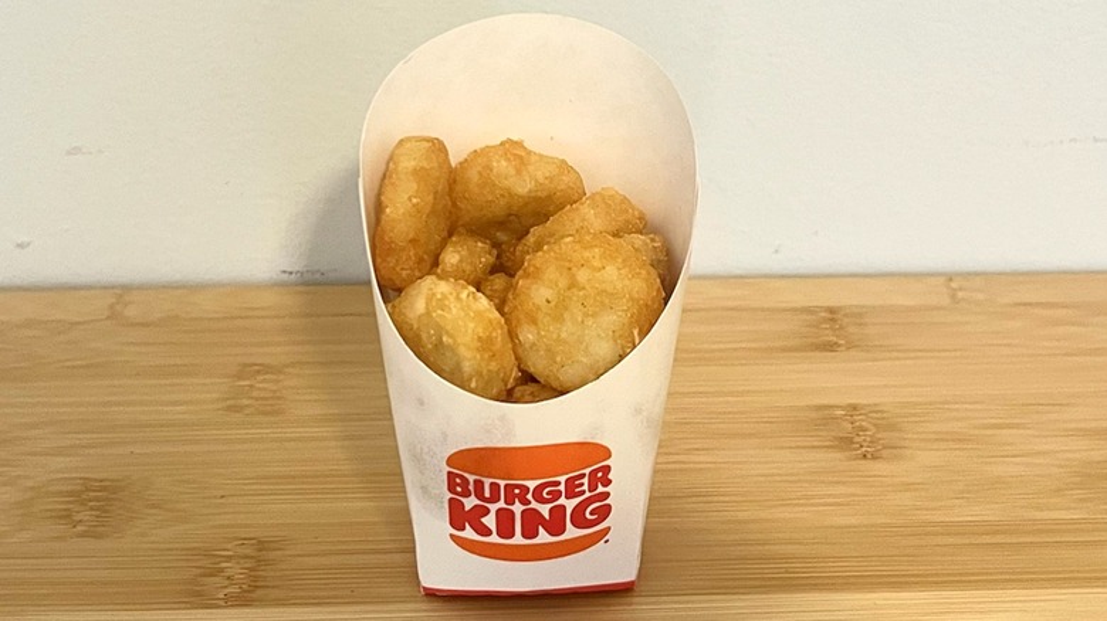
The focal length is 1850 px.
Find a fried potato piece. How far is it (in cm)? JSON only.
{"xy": [581, 308], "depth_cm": 39.4}
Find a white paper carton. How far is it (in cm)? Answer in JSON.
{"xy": [582, 435], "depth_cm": 38.5}
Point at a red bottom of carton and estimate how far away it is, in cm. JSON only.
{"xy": [535, 591], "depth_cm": 42.0}
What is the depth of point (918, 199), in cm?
51.8
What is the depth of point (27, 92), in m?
0.488
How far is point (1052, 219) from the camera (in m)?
0.525
